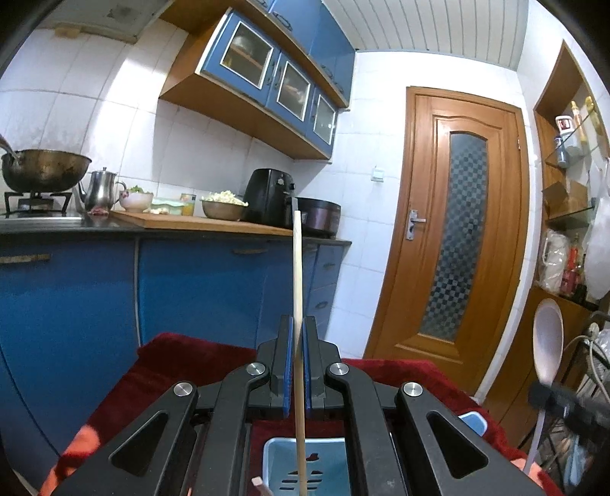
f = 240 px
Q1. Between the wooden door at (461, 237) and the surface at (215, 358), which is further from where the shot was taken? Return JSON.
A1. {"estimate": "wooden door at (461, 237)"}

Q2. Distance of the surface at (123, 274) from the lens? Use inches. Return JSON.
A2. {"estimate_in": 15.4}

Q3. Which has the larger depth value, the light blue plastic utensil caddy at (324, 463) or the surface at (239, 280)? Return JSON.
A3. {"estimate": "surface at (239, 280)"}

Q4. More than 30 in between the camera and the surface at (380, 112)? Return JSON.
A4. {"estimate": true}

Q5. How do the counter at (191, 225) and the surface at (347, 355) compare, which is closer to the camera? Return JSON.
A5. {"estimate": "counter at (191, 225)"}

